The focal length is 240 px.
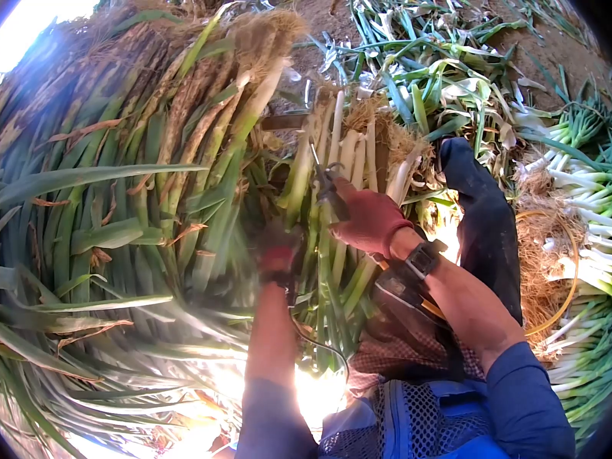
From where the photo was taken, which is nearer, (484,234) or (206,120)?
(484,234)

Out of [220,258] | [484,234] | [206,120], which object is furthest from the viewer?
[220,258]

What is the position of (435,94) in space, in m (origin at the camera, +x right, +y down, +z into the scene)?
(0.372, -0.383, 0.510)

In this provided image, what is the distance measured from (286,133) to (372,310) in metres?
0.703

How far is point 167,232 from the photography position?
14.37 inches

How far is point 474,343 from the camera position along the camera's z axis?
220 millimetres

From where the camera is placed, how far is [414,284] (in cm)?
28.2

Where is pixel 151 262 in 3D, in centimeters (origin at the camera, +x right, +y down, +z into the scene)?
(-24.4, 5.2, 31.0)

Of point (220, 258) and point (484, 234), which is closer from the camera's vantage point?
point (484, 234)

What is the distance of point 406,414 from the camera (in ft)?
0.597

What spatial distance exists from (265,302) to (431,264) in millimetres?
258

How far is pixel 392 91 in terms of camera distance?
1.972 ft

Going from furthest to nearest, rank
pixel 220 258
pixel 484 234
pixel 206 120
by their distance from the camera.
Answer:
pixel 220 258, pixel 206 120, pixel 484 234

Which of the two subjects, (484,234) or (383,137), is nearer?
(484,234)

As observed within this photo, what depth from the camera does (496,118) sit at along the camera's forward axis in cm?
51.8

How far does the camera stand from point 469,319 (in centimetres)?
22.0

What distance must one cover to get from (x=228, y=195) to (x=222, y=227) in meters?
0.058

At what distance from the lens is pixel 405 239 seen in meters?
0.288

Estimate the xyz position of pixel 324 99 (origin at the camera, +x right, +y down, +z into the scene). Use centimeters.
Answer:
(4.3, -29.1, 46.8)

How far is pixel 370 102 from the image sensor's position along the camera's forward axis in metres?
0.432

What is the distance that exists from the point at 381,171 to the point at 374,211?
196 millimetres

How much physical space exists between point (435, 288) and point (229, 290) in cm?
37.3

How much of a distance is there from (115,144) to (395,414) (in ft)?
1.870
